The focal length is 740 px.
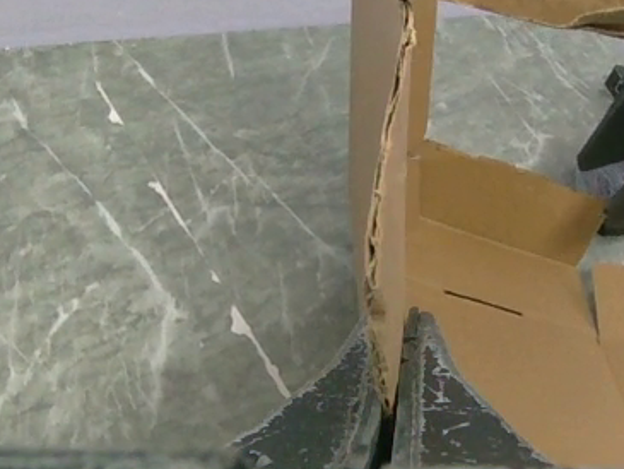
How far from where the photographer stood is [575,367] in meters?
0.458

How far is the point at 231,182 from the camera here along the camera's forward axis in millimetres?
530

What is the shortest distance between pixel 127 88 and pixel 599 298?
1.244 feet

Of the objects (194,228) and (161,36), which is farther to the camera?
(161,36)

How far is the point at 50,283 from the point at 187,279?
74 millimetres

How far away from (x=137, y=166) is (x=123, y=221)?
53mm

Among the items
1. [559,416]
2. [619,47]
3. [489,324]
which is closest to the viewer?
[559,416]

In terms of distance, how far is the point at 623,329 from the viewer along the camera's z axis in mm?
494

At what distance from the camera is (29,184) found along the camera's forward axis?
489 mm

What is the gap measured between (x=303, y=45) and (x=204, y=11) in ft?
0.294

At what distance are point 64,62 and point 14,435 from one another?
305mm

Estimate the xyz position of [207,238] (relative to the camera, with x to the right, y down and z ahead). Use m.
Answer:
(-0.064, 0.003, 0.488)

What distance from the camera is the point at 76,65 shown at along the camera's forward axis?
1.911 ft

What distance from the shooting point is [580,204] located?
494 mm

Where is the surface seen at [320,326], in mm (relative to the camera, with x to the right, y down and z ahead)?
(7, 56, 457)

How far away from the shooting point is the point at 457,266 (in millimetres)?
499

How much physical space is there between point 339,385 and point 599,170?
21.81 inches

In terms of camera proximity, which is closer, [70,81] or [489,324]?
[489,324]

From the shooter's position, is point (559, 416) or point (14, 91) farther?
point (14, 91)

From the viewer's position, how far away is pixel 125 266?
0.459 meters

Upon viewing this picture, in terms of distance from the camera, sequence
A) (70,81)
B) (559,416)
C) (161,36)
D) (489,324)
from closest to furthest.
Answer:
1. (559,416)
2. (489,324)
3. (70,81)
4. (161,36)

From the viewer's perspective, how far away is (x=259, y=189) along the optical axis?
0.530 meters

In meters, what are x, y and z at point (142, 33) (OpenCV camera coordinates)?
(-0.133, -0.162, 0.627)
